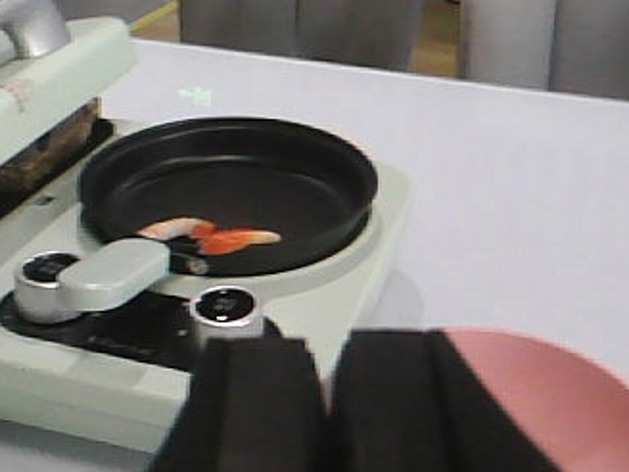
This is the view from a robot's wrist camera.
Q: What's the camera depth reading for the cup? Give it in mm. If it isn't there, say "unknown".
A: unknown
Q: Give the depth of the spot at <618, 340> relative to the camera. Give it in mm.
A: Around 533 mm
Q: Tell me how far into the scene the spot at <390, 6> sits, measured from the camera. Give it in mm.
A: Around 1697 mm
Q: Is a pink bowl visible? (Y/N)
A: Y
